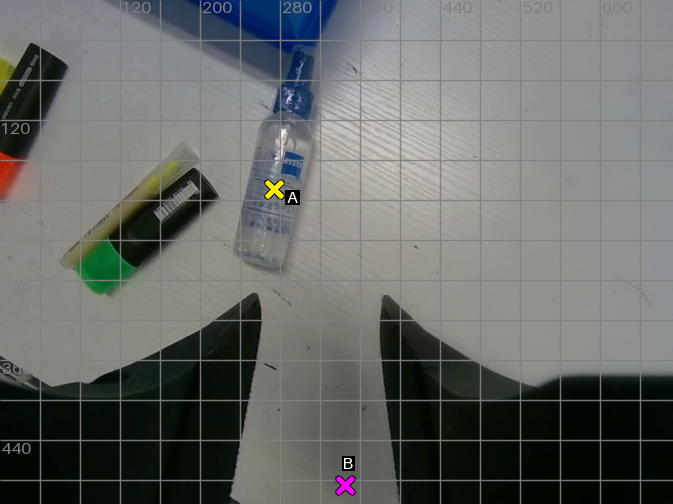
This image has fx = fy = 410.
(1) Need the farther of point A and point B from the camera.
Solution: Point B.
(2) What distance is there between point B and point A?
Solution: 20.3 centimeters.
